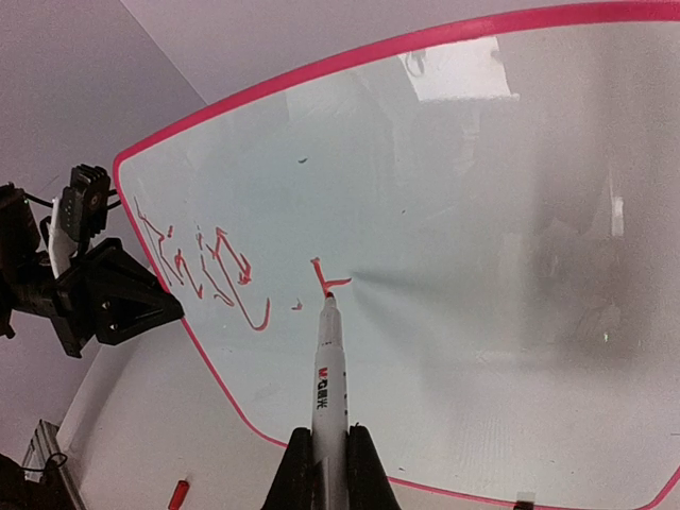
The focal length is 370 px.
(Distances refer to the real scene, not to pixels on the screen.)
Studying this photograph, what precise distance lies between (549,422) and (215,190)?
0.676 ft

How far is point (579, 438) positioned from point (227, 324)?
0.734 ft

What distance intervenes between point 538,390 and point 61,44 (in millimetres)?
787

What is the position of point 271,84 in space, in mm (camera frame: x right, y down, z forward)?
(-23, -65, 128)

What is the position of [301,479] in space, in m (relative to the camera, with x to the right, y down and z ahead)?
(-0.007, 0.048, 0.068)

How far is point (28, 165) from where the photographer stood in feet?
1.52

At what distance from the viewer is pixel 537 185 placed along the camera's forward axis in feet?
0.34

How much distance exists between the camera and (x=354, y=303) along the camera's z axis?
0.555 ft

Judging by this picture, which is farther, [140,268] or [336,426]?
[140,268]

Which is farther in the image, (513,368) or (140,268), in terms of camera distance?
(140,268)

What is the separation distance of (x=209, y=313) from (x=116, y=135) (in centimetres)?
54.3

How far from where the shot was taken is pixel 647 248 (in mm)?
92

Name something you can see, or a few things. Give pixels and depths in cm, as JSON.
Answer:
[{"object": "white marker", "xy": [332, 372], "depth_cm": 10.8}]

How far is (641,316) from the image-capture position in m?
0.10

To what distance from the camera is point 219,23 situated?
0.50 m

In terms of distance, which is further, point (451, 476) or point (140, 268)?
point (140, 268)

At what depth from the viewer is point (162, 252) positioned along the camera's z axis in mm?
231

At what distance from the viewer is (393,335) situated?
169 millimetres
